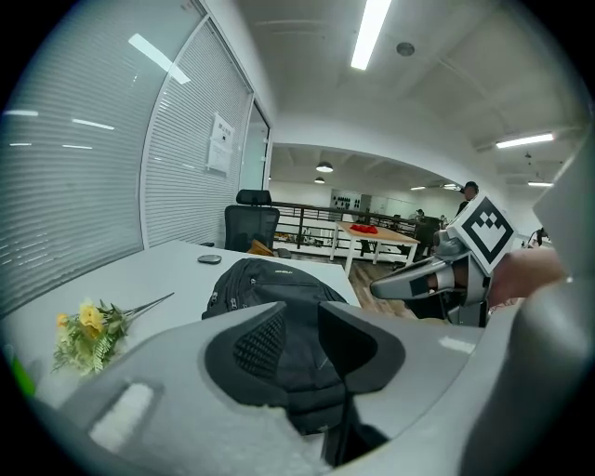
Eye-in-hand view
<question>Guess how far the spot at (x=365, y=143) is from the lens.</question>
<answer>It's 2.22 meters away.</answer>
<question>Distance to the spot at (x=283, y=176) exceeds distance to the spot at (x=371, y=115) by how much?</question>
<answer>2.15 meters, approximately.</answer>
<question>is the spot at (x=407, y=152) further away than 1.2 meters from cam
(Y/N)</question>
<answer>Y</answer>
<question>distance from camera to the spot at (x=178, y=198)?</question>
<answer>That's 0.73 meters.</answer>
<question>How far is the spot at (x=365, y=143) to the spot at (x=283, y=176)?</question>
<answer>Around 2.65 meters.</answer>
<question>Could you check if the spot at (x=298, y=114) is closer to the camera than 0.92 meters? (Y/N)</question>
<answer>N</answer>
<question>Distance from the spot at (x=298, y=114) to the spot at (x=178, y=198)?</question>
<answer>About 2.64 meters.</answer>
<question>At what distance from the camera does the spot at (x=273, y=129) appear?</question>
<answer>The camera is 2.25 meters from the spot at (x=273, y=129).</answer>
